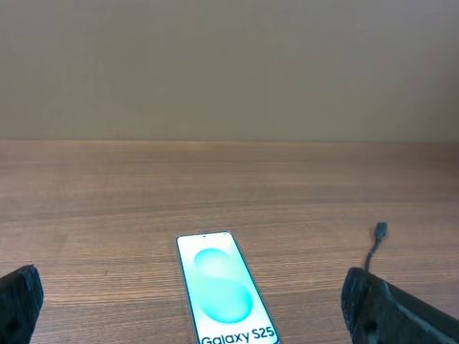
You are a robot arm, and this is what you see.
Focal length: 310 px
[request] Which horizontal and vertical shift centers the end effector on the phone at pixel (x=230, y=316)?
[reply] 3 cm to the right, then 17 cm down
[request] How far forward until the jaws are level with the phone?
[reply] about 12 cm
